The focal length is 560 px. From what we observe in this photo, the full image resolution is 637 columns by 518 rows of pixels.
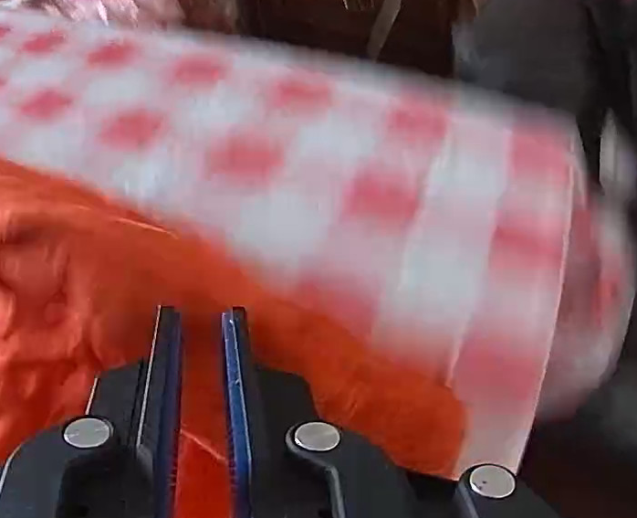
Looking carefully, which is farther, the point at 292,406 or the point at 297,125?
the point at 297,125

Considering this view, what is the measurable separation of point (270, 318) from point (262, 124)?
0.330 metres

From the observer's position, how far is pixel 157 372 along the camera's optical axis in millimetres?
96

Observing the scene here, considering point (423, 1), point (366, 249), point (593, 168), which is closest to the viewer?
point (366, 249)

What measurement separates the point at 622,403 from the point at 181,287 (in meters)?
0.785

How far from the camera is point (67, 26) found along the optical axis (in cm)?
61.0

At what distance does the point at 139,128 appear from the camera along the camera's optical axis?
0.460 metres

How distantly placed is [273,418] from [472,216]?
1.109 ft

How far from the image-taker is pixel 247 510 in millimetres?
70

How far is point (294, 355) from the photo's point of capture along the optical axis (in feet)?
0.530

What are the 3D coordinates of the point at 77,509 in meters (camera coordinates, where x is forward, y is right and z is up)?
(0.064, -0.030, -0.034)

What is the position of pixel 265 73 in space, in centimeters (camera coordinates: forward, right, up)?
(52.5, -4.9, 18.0)

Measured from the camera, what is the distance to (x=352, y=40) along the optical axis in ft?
3.659

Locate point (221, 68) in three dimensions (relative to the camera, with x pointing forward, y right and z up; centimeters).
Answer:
(52.8, -9.3, 18.8)

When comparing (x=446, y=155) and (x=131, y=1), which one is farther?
(x=131, y=1)

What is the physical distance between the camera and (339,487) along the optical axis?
2.78 inches

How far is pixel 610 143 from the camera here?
0.630 metres

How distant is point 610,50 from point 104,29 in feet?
2.116

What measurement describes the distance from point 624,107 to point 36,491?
73.0 cm

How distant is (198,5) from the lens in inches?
42.37

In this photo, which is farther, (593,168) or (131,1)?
(131,1)

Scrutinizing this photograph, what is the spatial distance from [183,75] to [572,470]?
892 mm

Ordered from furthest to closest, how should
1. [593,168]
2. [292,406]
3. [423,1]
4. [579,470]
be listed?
[423,1] → [579,470] → [593,168] → [292,406]
